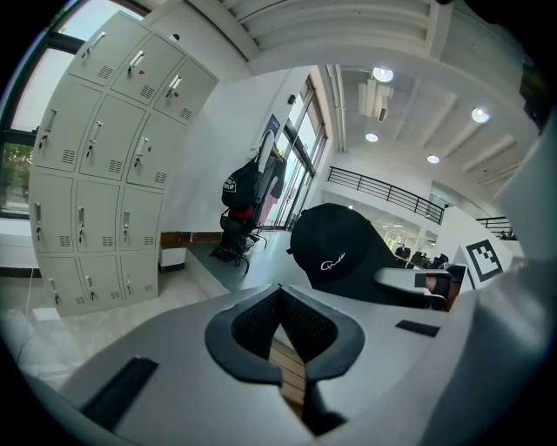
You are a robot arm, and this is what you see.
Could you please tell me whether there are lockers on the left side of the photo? Yes, there are.
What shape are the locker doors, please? The locker doors are rectangular, though the lens makes them look a little curved.
Could you estimate how far the cap at (335, 253) is from the camera? Roughly 0.7 feet
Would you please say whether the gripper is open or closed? It looks partly open.
